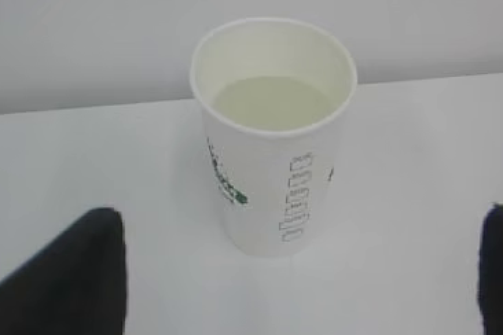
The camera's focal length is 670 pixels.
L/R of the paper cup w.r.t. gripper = left
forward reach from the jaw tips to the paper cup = 18.6 centimetres
